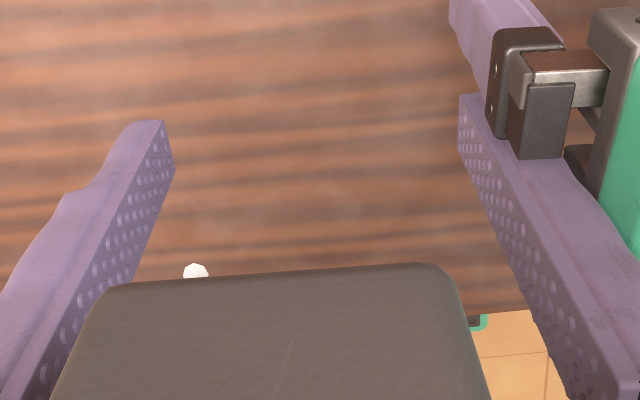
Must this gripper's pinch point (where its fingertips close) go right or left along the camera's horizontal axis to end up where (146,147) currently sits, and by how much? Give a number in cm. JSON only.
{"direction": "left", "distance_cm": 4.1}

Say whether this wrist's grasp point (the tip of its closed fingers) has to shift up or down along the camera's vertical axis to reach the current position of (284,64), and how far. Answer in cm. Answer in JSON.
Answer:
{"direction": "up", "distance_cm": 3.7}

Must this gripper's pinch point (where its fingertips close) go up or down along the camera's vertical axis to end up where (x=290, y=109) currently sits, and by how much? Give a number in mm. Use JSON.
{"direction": "up", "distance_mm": 20}

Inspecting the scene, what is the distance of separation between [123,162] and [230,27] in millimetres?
113

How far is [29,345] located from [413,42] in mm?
191

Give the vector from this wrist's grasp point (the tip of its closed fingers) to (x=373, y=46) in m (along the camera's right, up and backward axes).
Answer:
(0.024, 0.044, -0.075)

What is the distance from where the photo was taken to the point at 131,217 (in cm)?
13.2

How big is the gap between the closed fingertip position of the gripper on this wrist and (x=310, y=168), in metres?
0.105

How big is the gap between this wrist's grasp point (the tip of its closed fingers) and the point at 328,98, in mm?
90

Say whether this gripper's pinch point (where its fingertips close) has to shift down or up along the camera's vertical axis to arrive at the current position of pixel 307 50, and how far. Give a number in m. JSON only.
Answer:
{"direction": "up", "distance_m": 0.042}

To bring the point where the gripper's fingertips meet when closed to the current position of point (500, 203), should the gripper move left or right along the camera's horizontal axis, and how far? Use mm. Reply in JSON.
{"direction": "right", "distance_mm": 40}

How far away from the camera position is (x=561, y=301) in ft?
0.314

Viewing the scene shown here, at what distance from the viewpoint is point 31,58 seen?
245 millimetres

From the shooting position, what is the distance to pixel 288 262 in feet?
0.986

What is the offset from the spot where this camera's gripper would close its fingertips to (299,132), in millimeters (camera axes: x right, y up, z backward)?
(-7, 11, -95)

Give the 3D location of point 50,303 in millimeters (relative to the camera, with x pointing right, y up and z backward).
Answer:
(-46, -18, -101)

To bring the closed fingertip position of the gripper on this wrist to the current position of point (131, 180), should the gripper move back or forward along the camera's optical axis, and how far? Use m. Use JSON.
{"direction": "back", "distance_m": 0.032}

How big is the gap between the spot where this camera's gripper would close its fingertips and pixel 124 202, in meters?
0.059

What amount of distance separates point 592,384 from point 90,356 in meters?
0.071

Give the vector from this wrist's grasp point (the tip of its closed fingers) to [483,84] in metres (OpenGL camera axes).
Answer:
(0.042, 0.009, 0.023)
